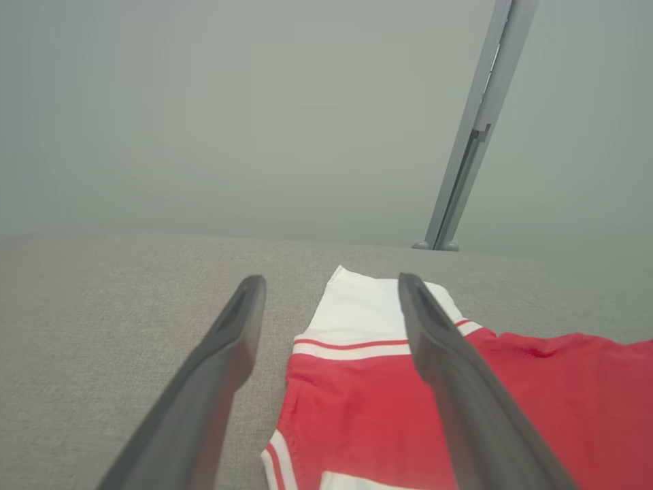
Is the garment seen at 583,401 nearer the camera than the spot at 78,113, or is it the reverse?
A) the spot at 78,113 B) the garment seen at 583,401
B
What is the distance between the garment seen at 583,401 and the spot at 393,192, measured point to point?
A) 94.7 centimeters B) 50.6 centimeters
B
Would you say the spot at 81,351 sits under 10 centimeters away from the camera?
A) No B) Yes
A
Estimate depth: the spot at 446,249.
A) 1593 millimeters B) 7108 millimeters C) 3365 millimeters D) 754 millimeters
D
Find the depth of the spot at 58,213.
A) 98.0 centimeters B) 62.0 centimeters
B
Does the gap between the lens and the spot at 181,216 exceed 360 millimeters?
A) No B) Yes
B
